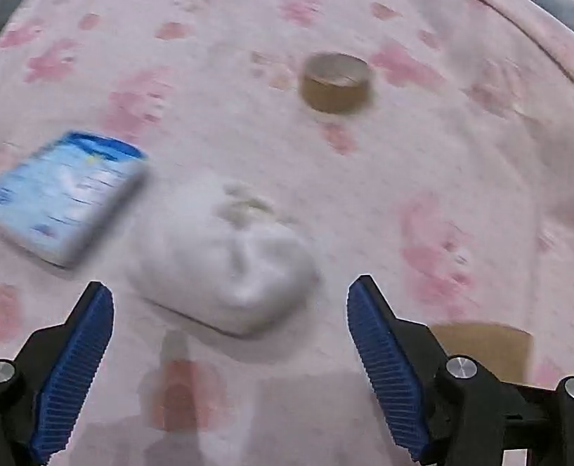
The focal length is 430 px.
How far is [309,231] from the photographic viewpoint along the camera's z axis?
0.203 m

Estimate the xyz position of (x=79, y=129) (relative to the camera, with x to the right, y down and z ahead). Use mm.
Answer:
(-121, -59, 228)

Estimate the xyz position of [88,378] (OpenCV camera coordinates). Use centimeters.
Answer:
(-4.5, 3.6, 9.0)

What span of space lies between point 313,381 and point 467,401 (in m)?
0.094

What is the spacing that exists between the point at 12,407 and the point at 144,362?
0.093 m

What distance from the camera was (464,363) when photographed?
0.082 metres

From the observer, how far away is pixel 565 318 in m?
0.185

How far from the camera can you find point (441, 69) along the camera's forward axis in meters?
0.300

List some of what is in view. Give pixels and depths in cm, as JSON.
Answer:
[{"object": "pink blanket", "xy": [476, 147], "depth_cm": 24.4}, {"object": "white wad", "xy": [231, 259], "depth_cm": 14.2}]

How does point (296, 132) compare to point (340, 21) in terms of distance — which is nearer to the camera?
point (296, 132)

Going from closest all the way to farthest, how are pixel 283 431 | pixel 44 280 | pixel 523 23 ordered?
1. pixel 283 431
2. pixel 44 280
3. pixel 523 23

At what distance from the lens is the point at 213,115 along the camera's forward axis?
0.248m

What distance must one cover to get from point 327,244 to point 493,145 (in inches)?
5.20

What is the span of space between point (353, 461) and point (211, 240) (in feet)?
0.313

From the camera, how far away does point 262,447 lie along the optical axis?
141mm

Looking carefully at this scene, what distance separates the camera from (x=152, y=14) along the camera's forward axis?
324 mm

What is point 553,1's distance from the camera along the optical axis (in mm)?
288

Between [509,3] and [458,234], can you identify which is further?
[509,3]
